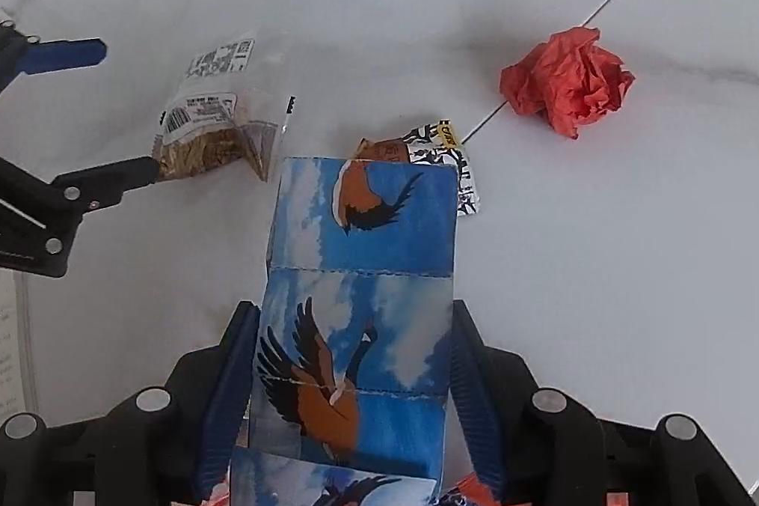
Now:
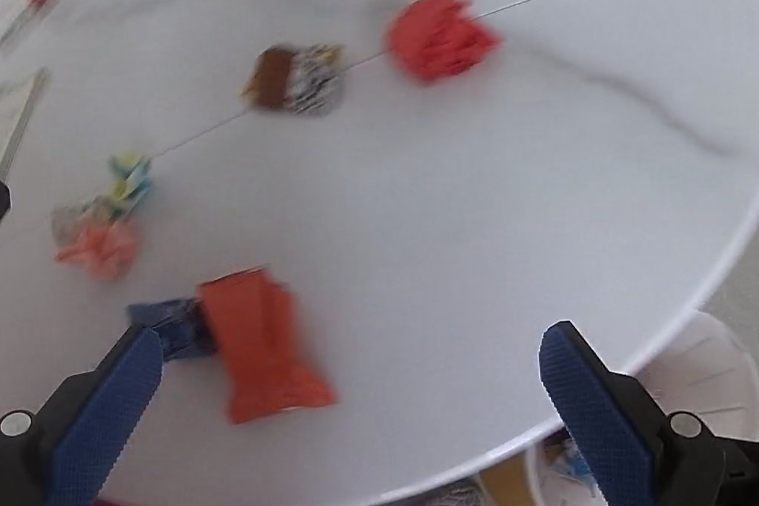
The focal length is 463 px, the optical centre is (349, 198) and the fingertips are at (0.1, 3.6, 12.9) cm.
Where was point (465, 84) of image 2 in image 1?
[615, 124]
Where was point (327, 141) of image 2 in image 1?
[510, 240]
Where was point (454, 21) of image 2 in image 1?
[594, 53]
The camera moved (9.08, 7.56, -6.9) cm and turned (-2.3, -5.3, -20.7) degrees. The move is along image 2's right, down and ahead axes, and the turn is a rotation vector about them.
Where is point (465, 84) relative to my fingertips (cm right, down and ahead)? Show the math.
Match in image 1: (615, 124)
Lens distortion: too large to triangulate
Depth ≈ 26.5 cm
Right of the camera ≈ 7.0 cm
Down from the camera ≈ -6.9 cm
From the fingertips = (right, down, depth) - fingertips = (7.0, -6.9, 26.5) - (0.1, 3.6, 12.9) = (6.9, -10.5, 13.6) cm
Would closing now pinch that exact spot? no
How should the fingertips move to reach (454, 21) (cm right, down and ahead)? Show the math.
Match in image 1: (594, 53)
Lens distortion: too large to triangulate
Depth ≈ 24.3 cm
Right of the camera ≈ 5.9 cm
Down from the camera ≈ -10.0 cm
From the fingertips = (right, down, depth) - fingertips = (5.9, -10.0, 24.3) - (0.1, 3.6, 12.9) = (5.8, -13.6, 11.4) cm
Would closing now pinch that exact spot? no
